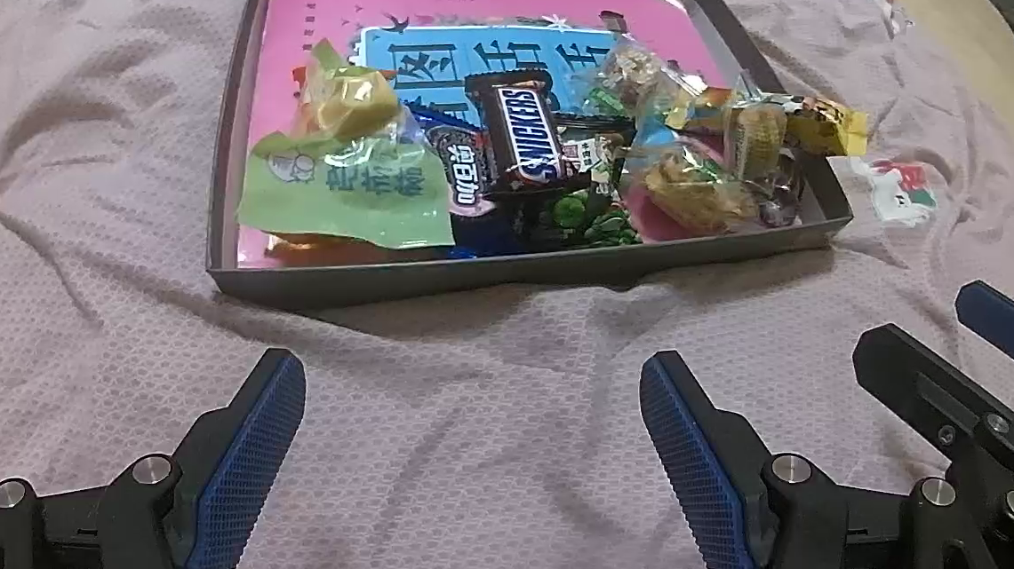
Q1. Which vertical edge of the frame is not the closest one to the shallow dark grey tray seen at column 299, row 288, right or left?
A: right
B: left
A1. A: right

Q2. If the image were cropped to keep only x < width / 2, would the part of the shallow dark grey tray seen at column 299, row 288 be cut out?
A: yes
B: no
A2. B: no

